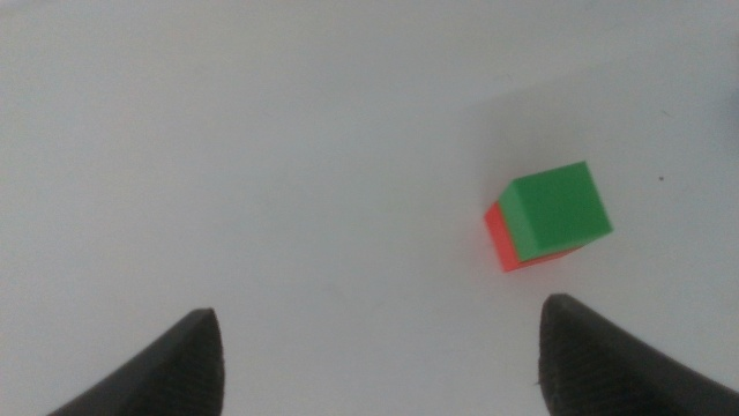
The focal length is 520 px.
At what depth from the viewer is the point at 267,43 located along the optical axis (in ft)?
1.538

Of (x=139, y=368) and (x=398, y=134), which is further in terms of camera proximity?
(x=398, y=134)

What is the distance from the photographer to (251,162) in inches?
17.46

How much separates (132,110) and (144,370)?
42.3 cm

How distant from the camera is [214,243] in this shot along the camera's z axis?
428 mm

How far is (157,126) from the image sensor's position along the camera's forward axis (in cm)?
45.4

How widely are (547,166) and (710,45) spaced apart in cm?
18.3

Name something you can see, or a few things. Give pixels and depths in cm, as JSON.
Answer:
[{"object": "red cube", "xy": [498, 236], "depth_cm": 39.6}, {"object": "green cube", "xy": [559, 208], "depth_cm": 31.3}]

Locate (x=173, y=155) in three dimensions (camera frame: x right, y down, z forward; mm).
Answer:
(-172, -47, 448)

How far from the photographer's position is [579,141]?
0.436m

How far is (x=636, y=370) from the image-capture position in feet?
0.271

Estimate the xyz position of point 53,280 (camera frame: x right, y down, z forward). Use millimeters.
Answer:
(-261, 56, 427)

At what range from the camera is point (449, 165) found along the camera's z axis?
434 millimetres

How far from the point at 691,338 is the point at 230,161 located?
389 millimetres

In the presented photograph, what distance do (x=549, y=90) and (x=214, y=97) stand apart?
290 millimetres

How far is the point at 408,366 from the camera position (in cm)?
39.6

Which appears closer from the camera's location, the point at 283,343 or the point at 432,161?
the point at 283,343

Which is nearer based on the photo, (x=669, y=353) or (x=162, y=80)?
(x=669, y=353)
